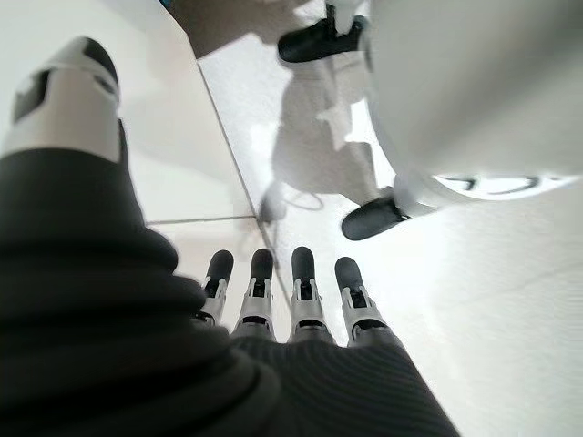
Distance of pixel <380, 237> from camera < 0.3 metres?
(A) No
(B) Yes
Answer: (A) No
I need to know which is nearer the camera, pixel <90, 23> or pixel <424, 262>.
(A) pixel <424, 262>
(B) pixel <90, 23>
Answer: (B) pixel <90, 23>
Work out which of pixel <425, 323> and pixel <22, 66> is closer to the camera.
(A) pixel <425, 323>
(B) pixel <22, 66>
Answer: (B) pixel <22, 66>
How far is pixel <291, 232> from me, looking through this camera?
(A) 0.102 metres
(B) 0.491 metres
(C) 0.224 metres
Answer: (B) 0.491 metres
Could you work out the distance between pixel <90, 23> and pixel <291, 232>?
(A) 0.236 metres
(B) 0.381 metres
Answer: (B) 0.381 metres
